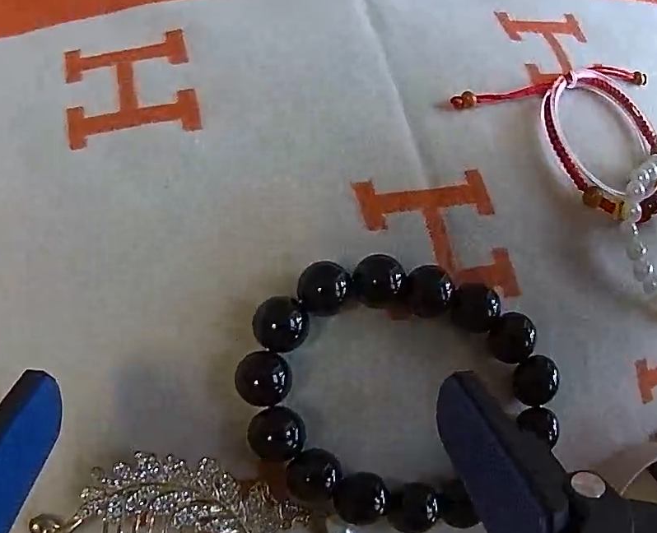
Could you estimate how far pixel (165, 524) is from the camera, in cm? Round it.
12 centimetres
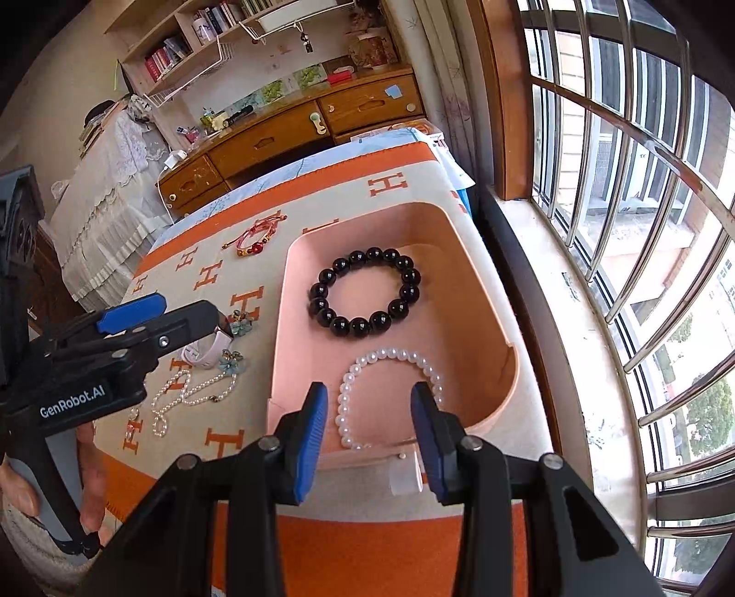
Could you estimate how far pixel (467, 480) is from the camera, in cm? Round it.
6 centimetres
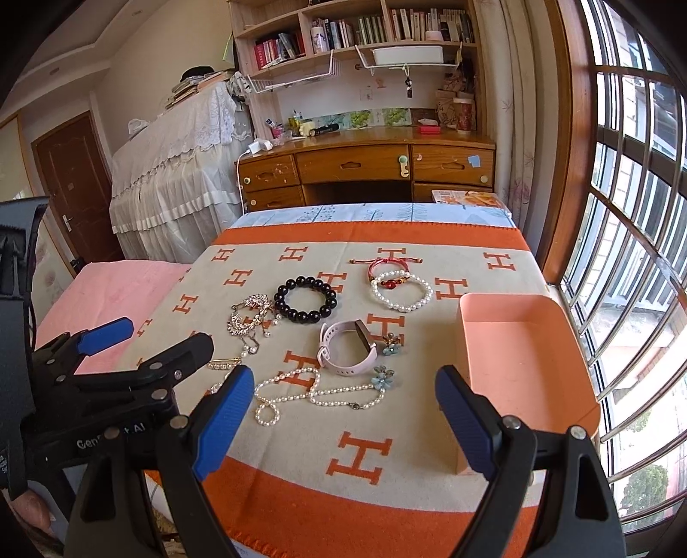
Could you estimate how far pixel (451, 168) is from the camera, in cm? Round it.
87 centimetres
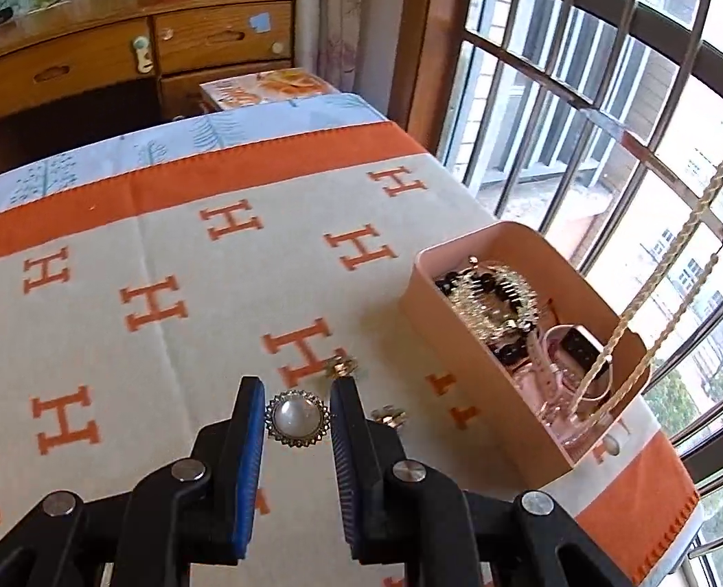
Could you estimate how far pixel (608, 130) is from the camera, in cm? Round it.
55 centimetres
